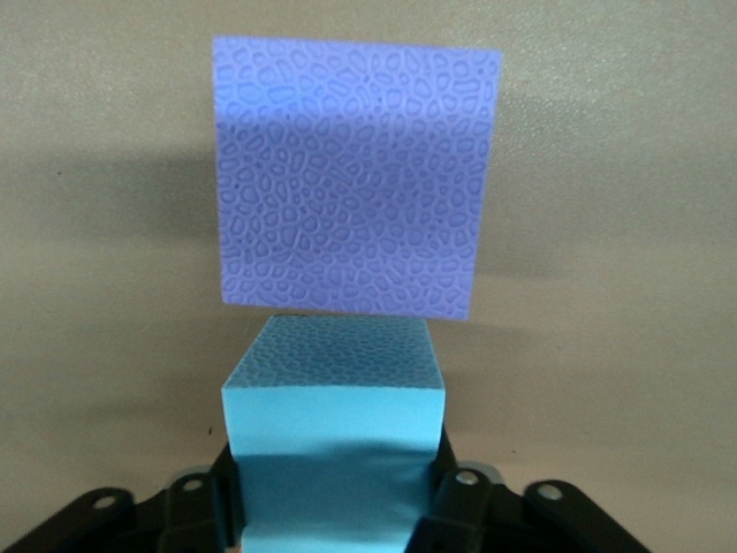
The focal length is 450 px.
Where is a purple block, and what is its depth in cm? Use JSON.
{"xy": [354, 144], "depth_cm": 9.2}
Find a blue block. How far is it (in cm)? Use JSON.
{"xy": [334, 400], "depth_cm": 11.8}
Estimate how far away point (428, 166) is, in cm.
9.2
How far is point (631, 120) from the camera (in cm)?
14.4
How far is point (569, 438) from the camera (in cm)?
18.2
